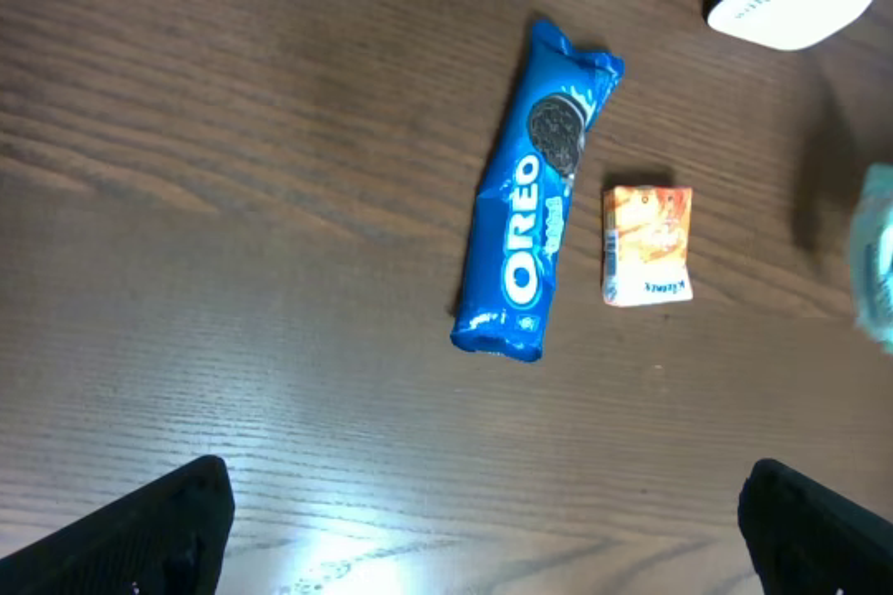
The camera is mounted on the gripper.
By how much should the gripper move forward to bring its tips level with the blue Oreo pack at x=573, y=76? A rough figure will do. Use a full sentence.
Measured along the approach axis, the fingertips are short of the blue Oreo pack by 27 centimeters.
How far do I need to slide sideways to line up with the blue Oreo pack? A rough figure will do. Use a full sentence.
The left/right gap between the gripper fingers and the blue Oreo pack measures 5 centimeters to the right.
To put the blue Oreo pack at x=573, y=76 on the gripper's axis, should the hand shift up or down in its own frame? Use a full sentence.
To aim directly at the blue Oreo pack at x=573, y=76, the end effector must shift, in its own frame, up.
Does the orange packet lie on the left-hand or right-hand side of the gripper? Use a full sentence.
To reach the orange packet, the hand has to go right.
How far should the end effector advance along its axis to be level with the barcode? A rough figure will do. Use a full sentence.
In the gripper's forward direction, the gap from the tips to the barcode measures 25 centimeters.
